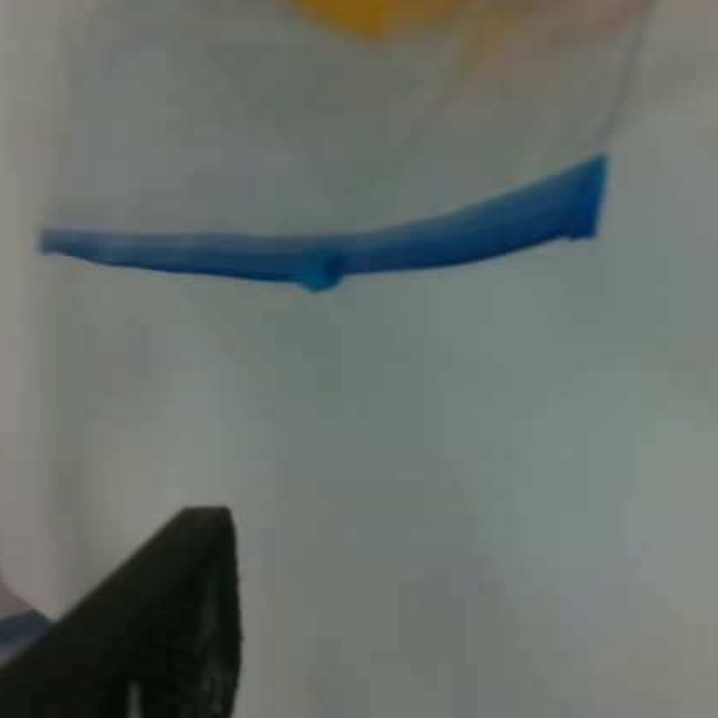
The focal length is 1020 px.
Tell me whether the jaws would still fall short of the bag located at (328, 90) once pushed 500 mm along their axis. no
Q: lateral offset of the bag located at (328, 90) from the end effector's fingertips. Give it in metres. The left/right gap between the gripper fingers and the bag located at (328, 90) measures 0.044 m to the left.
